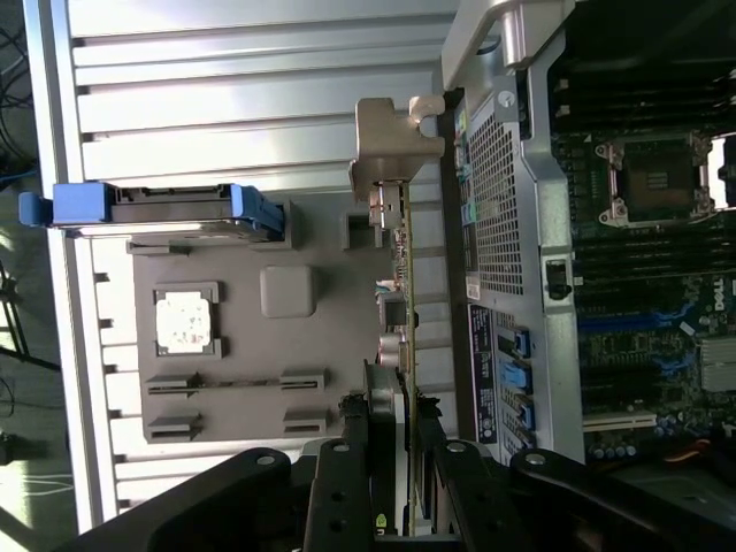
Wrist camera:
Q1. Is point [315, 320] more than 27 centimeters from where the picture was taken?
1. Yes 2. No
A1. 1

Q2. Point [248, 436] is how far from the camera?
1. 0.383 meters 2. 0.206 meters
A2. 1

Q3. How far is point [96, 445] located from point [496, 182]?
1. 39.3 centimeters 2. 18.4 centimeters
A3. 1

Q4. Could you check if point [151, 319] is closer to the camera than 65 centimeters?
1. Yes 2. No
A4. 1

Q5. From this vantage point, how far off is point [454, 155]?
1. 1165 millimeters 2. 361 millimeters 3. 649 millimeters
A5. 2

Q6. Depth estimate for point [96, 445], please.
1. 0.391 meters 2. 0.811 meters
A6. 1

